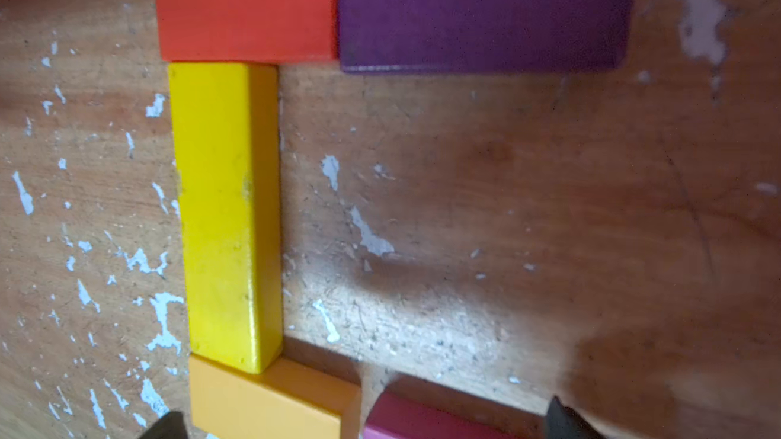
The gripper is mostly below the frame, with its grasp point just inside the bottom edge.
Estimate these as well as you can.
- Side of the orange block at 269,416 with respect to the end effector: left or right?
- Left.
